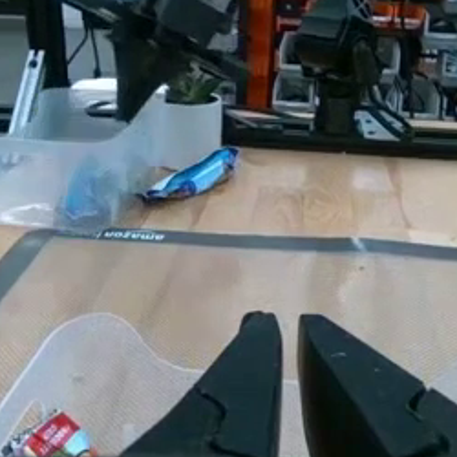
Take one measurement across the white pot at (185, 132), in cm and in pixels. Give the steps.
Actual size ≈ 7.0 cm
Edges: (158, 132), (220, 132)
Size in the image = 220 − 158 = 62 px
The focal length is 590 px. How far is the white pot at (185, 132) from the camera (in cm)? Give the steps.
Depth = focal length × actual size / size in the image = 590 × 7.0 / 62 = 66.6 cm
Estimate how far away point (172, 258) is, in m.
0.49
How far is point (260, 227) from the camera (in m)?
0.55
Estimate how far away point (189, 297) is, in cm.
43.8
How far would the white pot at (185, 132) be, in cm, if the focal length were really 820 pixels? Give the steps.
Depth = focal length × actual size / size in the image = 820 × 7.0 / 62 = 92.6 cm
